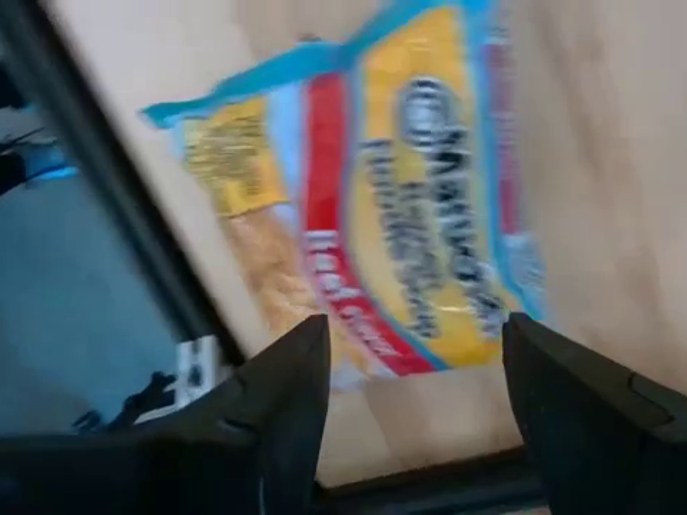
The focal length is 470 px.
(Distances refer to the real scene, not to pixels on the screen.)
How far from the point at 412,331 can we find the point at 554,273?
72 mm

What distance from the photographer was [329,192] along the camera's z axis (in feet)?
0.488

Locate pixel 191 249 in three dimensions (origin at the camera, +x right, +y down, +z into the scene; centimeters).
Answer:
(-7.0, -0.4, 22.1)

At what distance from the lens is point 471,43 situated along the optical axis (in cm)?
13.9

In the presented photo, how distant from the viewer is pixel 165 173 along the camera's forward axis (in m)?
0.209

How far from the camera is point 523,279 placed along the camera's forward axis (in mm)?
168

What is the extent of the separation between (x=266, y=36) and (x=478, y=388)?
0.578 feet

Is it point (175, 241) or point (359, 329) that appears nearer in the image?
point (359, 329)

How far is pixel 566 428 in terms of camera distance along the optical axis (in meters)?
0.077

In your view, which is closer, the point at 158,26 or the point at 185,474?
the point at 185,474

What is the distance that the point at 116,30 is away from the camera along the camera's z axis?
0.622 ft

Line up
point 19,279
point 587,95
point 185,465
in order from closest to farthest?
1. point 185,465
2. point 587,95
3. point 19,279

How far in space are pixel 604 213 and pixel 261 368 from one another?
0.506 ft

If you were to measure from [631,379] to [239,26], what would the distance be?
0.174 metres

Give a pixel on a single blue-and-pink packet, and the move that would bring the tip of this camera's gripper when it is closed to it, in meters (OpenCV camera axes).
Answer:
(407,235), offset (0.001, -0.026, 0.043)

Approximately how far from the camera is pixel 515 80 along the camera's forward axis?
163mm

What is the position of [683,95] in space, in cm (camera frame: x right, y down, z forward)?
(12.0, -5.8, 15.3)

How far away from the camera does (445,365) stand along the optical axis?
0.537 feet
